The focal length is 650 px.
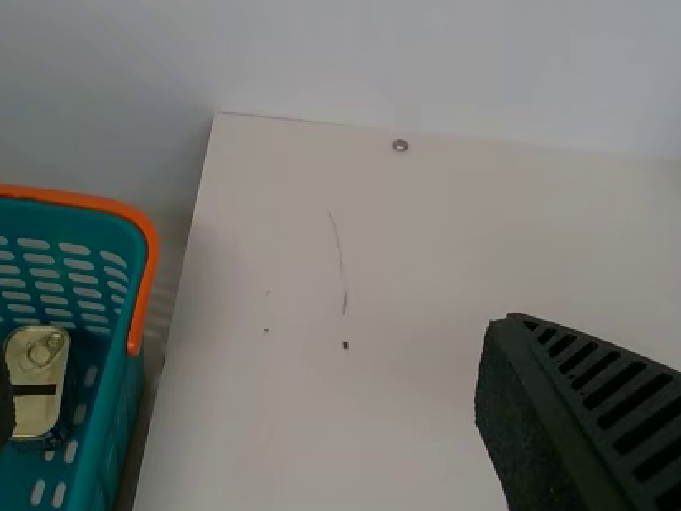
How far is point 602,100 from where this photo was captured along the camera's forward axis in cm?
57.2

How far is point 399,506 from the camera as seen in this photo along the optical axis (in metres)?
0.411

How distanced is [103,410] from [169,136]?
1.097ft

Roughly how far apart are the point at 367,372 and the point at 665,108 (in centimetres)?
35.2

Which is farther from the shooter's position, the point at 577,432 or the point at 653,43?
the point at 653,43

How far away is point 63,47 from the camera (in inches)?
21.13

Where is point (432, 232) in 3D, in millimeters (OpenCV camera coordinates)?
(74, -19, 541)

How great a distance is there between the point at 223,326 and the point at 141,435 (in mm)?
97

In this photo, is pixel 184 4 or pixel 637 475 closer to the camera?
pixel 637 475

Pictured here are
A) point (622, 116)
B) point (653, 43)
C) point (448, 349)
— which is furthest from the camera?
point (622, 116)

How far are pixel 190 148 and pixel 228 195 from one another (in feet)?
0.387

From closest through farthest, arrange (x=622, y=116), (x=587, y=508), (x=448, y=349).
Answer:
1. (x=587, y=508)
2. (x=448, y=349)
3. (x=622, y=116)

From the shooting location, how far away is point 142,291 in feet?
1.299

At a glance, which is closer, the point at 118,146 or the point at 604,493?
the point at 604,493

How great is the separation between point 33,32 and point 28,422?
1.060 ft

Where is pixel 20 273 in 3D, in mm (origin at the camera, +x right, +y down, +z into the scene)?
(-267, 15, 518)

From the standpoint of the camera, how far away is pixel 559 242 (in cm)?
55.2

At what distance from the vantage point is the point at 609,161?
2.015 feet

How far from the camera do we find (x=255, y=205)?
0.535m

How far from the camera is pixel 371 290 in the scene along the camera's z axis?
1.647 feet

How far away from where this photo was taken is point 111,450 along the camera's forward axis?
0.376 meters

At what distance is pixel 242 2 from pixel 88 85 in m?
0.169

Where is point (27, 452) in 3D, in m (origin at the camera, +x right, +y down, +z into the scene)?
(-0.266, 0.167, 0.520)
